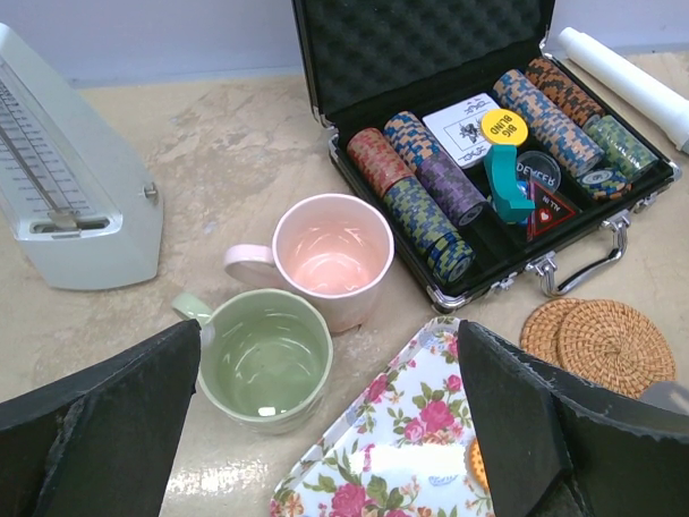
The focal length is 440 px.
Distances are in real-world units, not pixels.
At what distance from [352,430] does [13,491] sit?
29.8cm

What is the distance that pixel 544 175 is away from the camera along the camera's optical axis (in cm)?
43.9

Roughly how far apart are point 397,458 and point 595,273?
25.6 centimetres

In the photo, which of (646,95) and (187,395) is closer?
(187,395)

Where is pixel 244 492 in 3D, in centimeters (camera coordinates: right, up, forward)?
(-7.3, -17.1, 32.2)

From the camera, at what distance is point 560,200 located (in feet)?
1.41

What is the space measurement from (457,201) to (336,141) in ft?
0.44

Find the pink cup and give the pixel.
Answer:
(331, 254)

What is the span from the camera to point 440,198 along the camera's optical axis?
0.41m

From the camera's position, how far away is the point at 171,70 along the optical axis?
1.769ft

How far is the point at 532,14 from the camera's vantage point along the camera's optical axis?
48.6 cm

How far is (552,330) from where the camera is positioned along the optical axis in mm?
382

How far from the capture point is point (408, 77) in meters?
0.46

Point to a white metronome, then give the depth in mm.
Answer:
(62, 186), 314 mm

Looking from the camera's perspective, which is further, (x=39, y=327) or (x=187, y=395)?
(x=39, y=327)

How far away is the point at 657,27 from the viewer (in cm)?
58.2

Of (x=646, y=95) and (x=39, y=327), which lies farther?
(x=646, y=95)

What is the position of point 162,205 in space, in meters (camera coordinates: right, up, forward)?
(-0.174, 0.050, 0.424)

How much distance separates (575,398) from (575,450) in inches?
0.46
